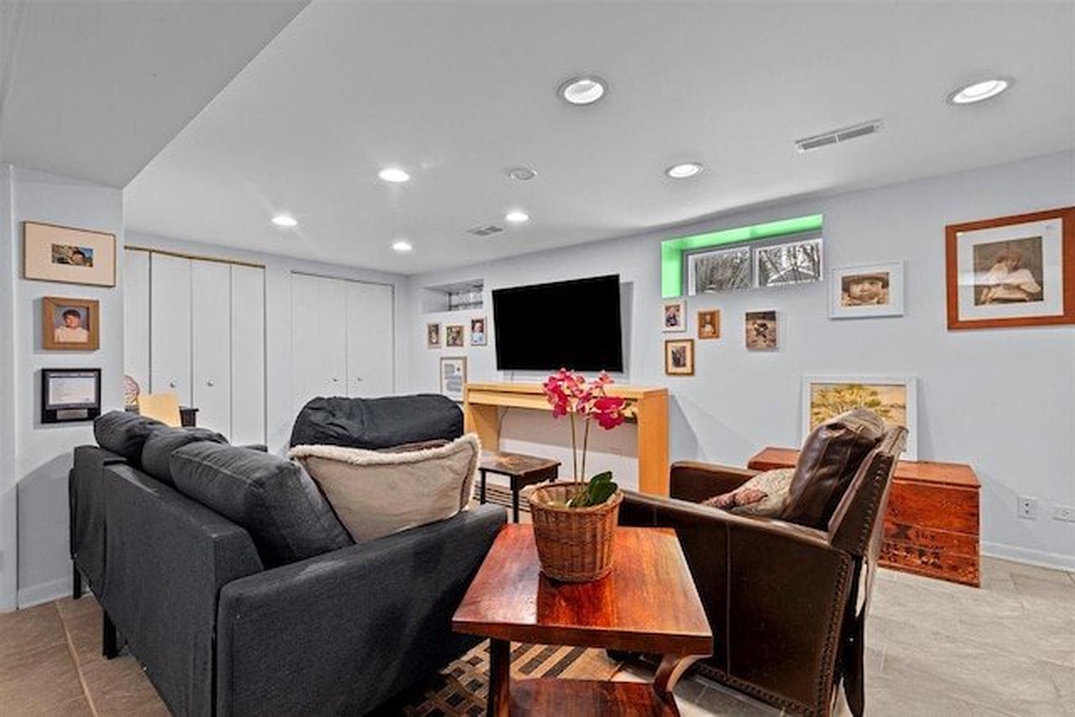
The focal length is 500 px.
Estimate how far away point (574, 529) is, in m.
1.228
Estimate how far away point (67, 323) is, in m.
2.467
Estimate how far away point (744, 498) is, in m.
1.798
